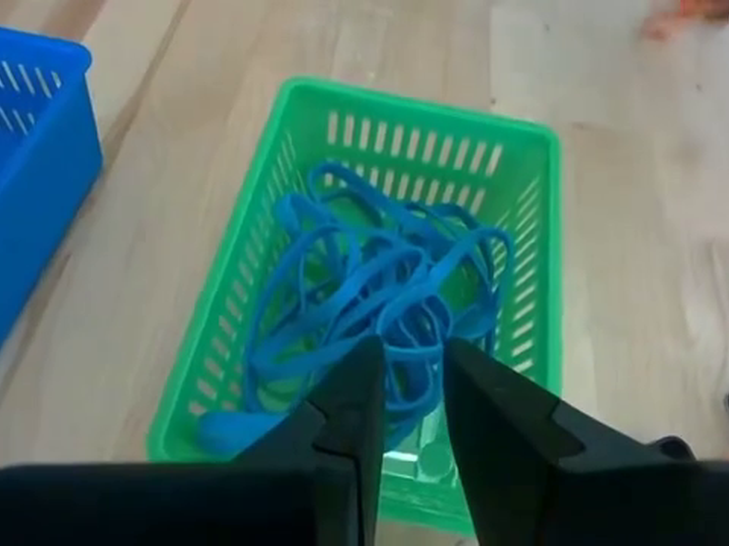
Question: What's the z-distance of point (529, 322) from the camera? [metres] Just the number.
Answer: 0.170

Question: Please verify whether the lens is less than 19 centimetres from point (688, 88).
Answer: no

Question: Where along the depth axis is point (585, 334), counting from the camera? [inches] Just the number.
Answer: 8.7

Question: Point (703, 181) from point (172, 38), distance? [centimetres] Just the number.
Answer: 31.0

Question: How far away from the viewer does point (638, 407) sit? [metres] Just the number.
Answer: 0.206

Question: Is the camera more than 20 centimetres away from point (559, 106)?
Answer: yes

